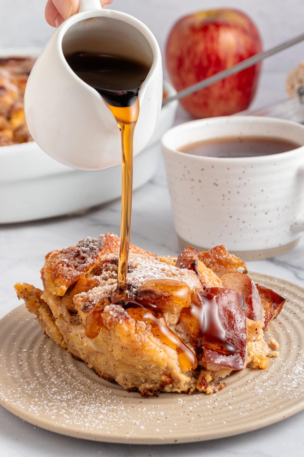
From where the picture was taken, the red apple is about 67.3 cm away.
The estimated depth of the custard soaked bread at (153,315) from the camera is 31.6 cm.
The estimated depth of the baked apple slice at (229,326) from the camera is 32.1 cm.
The distance from the camera to the point at (139,101) comes out to 31.0 cm.
The estimated depth of the point at (160,384) from the camera is 31.7 cm.
Along the camera's viewing axis, the point at (58,384) is 32.4 cm out.
The distance between the lens and the point at (206,313) is 32.1 cm.
